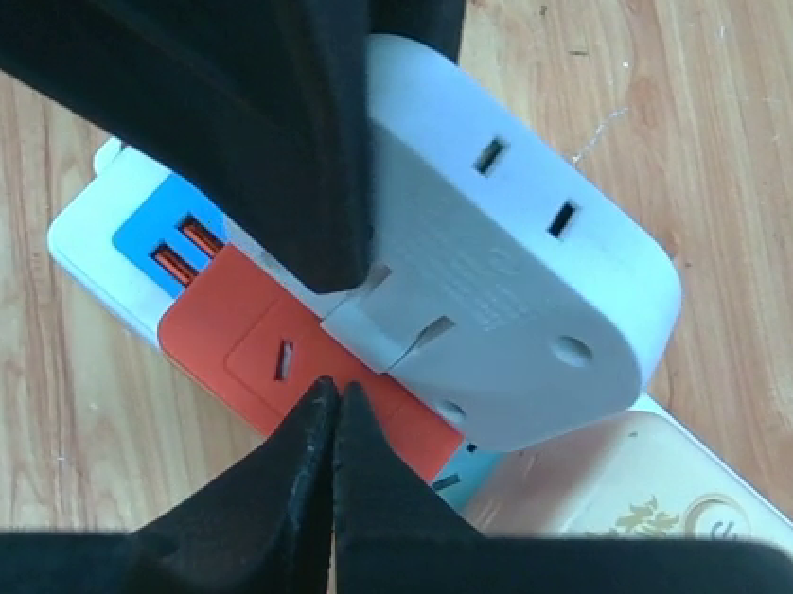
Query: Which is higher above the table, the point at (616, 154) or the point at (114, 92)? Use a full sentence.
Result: Of the point at (616, 154) and the point at (114, 92), the point at (114, 92) is higher.
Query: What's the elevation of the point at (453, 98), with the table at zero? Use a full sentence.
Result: Relative to the table, the height of the point at (453, 98) is 14.5 cm.
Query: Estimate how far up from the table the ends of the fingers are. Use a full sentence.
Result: The tool tip's height over the table is 9.3 cm.
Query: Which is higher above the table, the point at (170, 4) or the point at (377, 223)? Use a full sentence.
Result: The one that's higher is the point at (170, 4).
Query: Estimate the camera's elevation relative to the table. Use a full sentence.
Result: The camera is 24.2 cm above the table.
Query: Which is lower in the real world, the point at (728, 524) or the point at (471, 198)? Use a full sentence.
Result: The one that's lower is the point at (728, 524).
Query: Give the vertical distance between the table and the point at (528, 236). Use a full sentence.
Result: Measured up from the table, the point at (528, 236) is at 14.8 cm.
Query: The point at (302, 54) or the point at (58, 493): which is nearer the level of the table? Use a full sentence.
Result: Of the point at (302, 54) and the point at (58, 493), the point at (58, 493) is lower.
